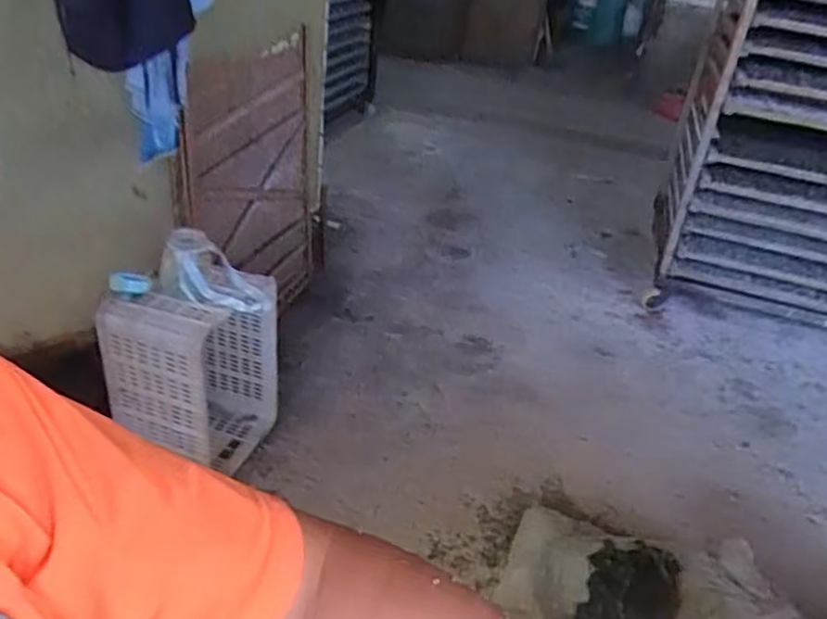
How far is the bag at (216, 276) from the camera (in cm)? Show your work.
Endpoints: (162, 253), (268, 300)
True size ≈ 27.5 cm
Size in the image = √((268 - 162)² + (300 - 253)²) = 116 px
Focal length ≈ 670 px
Depth = focal length · true size / size in the image = 670 · 27.5 / 116 = 158.8 cm
